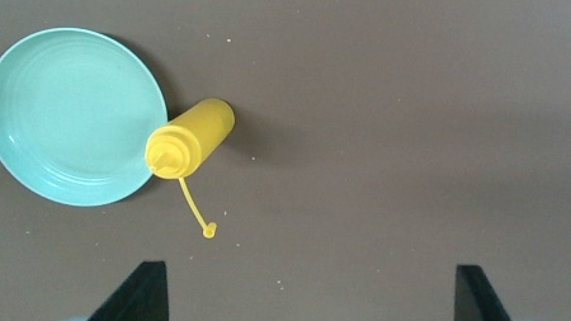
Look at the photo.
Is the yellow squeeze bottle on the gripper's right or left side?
The side of the gripper that the yellow squeeze bottle is on is the left.
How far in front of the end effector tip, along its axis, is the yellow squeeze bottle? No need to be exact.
The approach-axis offset between the TCP and the yellow squeeze bottle is 24 cm.
